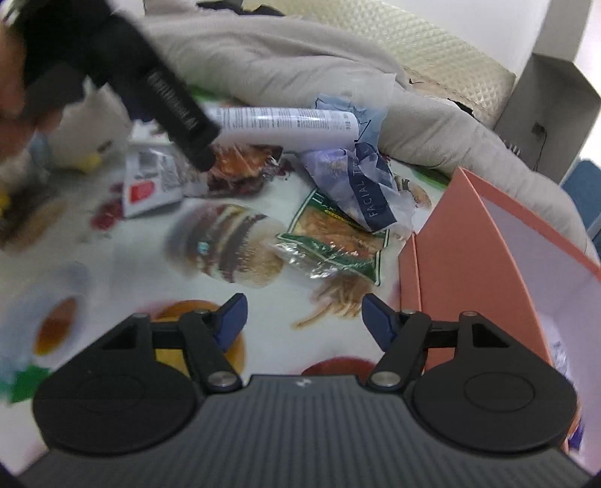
1. Farther one, the coral box located at (450, 262) or the facial-tissue pack located at (361, 184)?
Probably the facial-tissue pack.
2. Looking at this photo, what's the depth of the green-edged snack packet located at (339, 240)? Round it.
Somewhere near 24 cm.
3. What's the depth to the plush duck located at (93, 128)? Round it.
That's 19 cm.
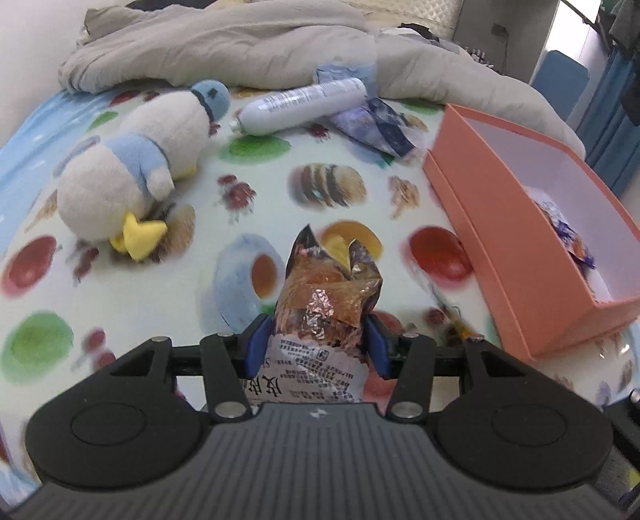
4. Farther one, the grey quilt located at (240, 44) or the point at (189, 264)?
Probably the grey quilt located at (240, 44).
5. Looking at this photo, what's the depth of the white spray can located at (304, 104)? Round it.
Somewhere near 41 cm.
6. What's the depth to the open orange box located at (500, 248)? Round it.
That's 27 cm.
